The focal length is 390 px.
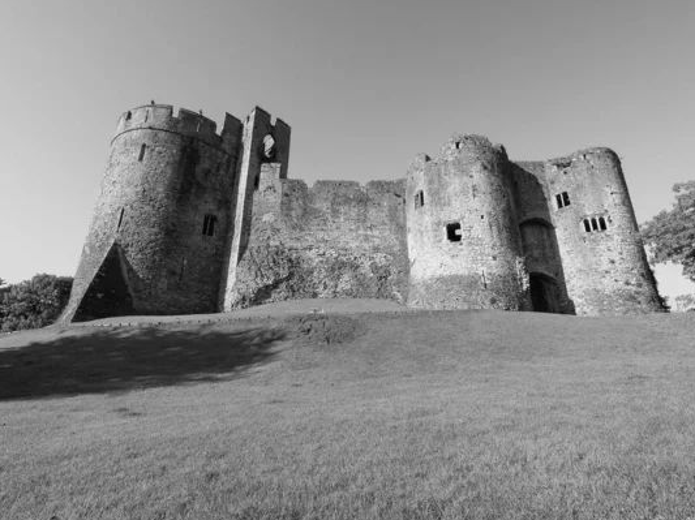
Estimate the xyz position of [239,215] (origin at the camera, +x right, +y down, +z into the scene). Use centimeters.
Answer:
(-848, -347, 3046)

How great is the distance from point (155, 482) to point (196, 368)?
430 inches

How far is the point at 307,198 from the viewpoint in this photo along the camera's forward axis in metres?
31.6

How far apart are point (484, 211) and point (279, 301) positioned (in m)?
15.5

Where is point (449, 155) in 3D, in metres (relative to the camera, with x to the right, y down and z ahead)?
(7.51, -7.69, 28.67)

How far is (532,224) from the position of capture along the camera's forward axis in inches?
1180

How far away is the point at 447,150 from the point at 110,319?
25.3 meters

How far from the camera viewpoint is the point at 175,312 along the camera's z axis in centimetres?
2657

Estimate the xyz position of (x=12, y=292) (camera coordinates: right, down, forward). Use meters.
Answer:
(-30.47, 2.97, 35.29)

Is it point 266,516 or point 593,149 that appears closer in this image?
point 266,516

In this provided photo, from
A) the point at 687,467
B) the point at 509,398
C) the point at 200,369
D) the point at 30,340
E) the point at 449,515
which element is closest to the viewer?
the point at 449,515

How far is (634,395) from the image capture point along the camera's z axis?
27.7ft

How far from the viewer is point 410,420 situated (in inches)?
280

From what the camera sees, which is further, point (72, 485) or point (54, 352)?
point (54, 352)

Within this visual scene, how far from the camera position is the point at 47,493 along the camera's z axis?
450cm

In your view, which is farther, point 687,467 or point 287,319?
point 287,319

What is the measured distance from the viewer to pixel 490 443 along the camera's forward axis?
570cm

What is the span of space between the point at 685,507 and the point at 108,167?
3541 centimetres

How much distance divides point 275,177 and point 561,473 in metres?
30.1

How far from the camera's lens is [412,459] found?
17.1 feet

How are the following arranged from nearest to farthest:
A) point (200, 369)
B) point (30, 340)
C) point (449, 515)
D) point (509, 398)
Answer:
1. point (449, 515)
2. point (509, 398)
3. point (200, 369)
4. point (30, 340)

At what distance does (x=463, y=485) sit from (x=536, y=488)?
0.78 m

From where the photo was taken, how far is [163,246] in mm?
27267
